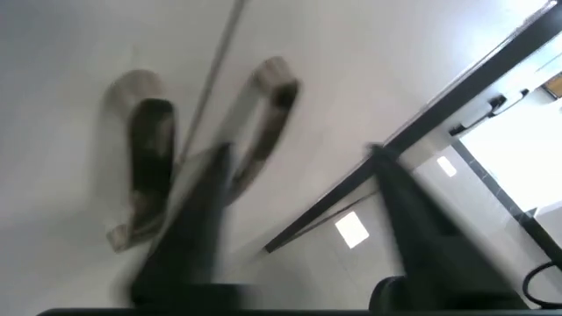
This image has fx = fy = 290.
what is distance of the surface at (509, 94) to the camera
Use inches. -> around 24.9 inches
